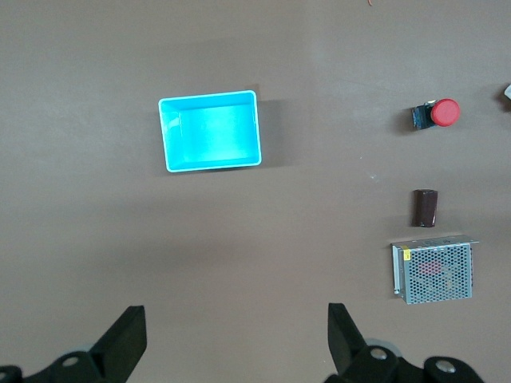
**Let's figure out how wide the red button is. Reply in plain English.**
Best guess: 4.0 cm.

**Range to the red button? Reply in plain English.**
Looks like 43.7 cm.

